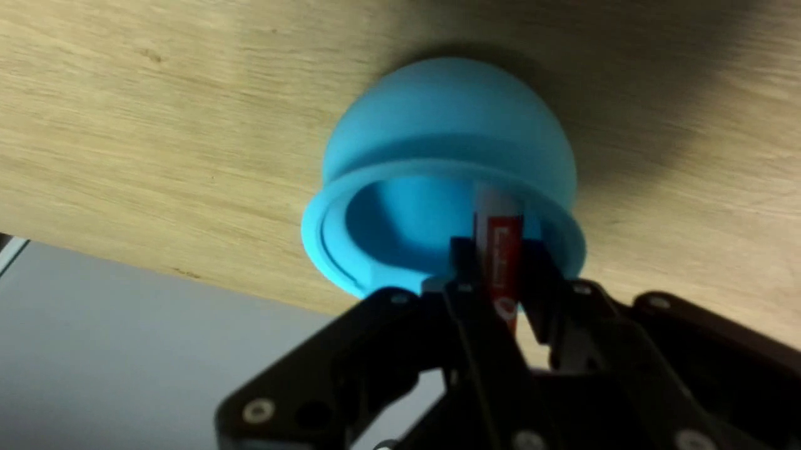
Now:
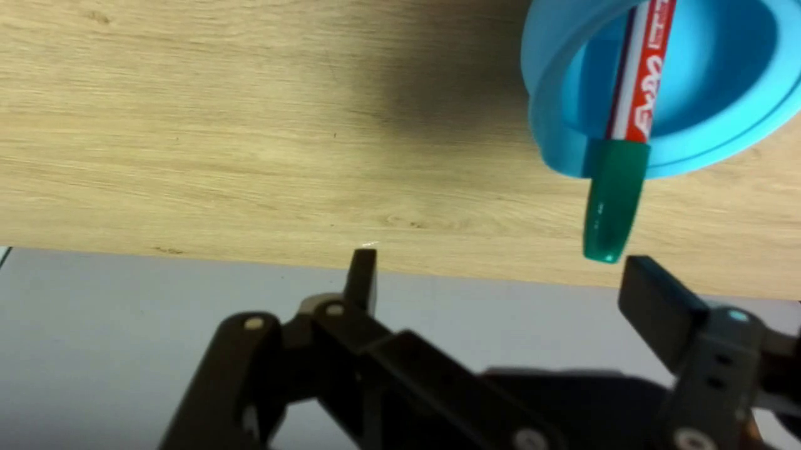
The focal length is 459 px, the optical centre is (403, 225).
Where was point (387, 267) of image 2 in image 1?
hidden
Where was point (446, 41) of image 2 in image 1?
hidden
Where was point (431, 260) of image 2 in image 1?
hidden
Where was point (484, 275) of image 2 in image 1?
hidden
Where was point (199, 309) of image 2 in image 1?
[210, 319]
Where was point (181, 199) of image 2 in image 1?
[207, 231]
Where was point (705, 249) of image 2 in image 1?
hidden
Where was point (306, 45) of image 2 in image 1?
hidden
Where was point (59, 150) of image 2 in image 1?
[94, 168]
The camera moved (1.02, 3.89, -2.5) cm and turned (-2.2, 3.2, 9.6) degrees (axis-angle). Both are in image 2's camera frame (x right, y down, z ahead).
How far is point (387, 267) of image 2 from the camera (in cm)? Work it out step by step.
Same point in image 1: hidden, so can't triangulate
Depth by eye ≈ 45.5 cm
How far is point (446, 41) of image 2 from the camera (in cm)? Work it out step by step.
Same point in image 1: hidden, so can't triangulate
Depth by eye ≈ 23.9 cm
